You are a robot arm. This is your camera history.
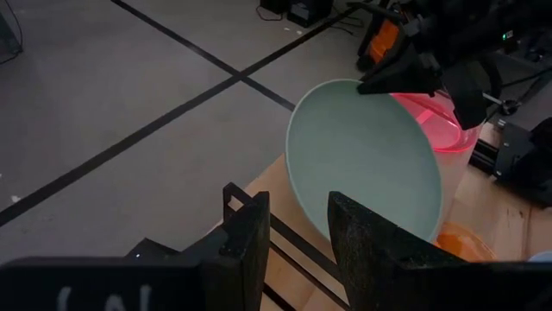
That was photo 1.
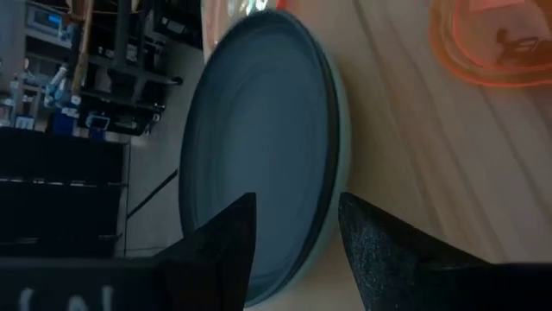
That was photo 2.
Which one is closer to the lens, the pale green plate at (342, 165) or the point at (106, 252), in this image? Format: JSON {"estimate": "pale green plate at (342, 165)"}
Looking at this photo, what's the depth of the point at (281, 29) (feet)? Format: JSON {"estimate_ft": 0.6}
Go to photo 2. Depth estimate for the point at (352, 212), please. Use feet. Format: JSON {"estimate_ft": 0.3}
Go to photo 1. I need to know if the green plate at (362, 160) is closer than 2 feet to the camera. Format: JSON {"estimate": true}
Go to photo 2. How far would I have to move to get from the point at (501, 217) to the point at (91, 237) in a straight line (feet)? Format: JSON {"estimate_ft": 17.6}
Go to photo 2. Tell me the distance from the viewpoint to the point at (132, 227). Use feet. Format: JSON {"estimate_ft": 13.6}
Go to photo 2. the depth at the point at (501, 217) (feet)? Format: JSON {"estimate_ft": 0.7}
